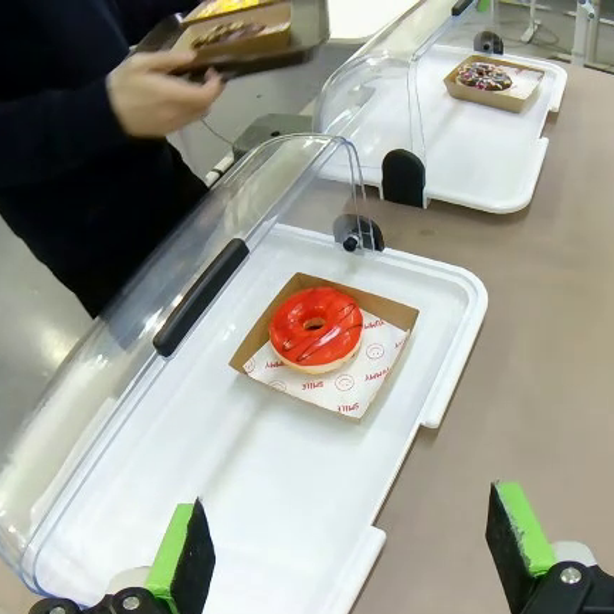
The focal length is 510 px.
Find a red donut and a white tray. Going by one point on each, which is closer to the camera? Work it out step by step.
Red donut: at (315, 326), depth ~ 49.5 cm
White tray: at (294, 481), depth ~ 43.8 cm
Compare the depths: 43.8 < 49.5
Answer: white tray
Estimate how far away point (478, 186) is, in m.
0.619
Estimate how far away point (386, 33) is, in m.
0.572
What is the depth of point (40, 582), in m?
0.247
